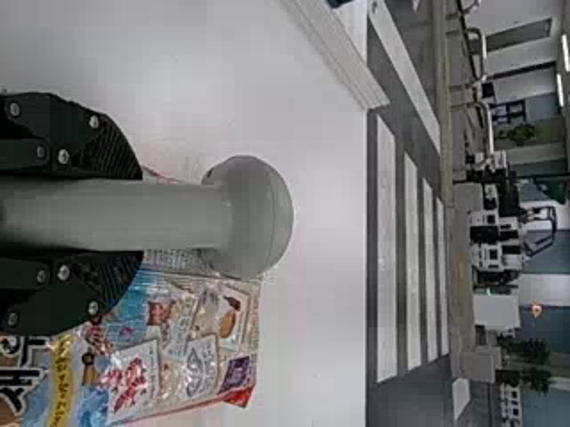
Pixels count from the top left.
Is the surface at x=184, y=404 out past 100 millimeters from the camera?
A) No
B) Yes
B
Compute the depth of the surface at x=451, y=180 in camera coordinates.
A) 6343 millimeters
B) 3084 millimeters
A
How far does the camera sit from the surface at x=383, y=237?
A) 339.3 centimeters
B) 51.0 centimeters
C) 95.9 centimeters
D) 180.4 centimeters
A
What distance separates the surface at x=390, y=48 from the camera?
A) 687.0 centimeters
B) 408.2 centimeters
B
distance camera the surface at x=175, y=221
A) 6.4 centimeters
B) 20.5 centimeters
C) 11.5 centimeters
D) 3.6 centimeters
B
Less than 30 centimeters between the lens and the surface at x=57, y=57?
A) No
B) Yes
B
